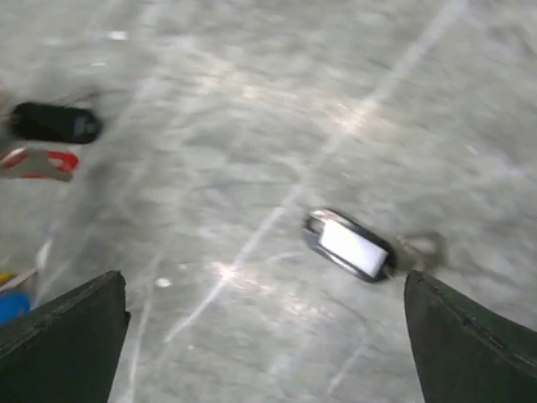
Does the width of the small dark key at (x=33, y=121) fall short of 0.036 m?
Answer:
yes
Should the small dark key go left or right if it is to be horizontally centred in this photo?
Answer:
right
